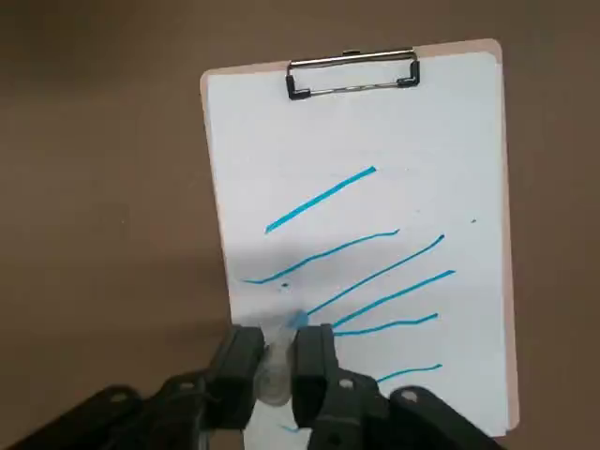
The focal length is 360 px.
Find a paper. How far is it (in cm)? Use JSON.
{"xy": [359, 201], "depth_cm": 27.3}
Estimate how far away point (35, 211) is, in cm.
27.0
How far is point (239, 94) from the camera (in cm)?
26.3
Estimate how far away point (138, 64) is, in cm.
26.1
